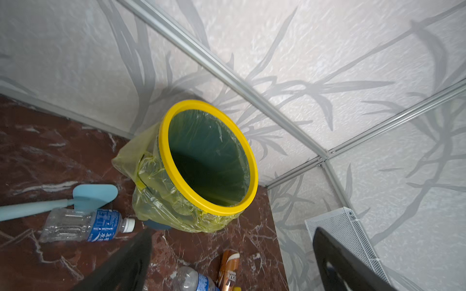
Measured along the approach axis, the fingertips are short of the blue label at pixel (107, 217) by twenty-one centimetres.
The distance from the camera to the white cap at pixel (128, 222) is forty-two centimetres.
Relative to my fingers, the blue label at pixel (107, 217) is on my left.
In this image, the white cap at pixel (128, 222) sits on the gripper's left.
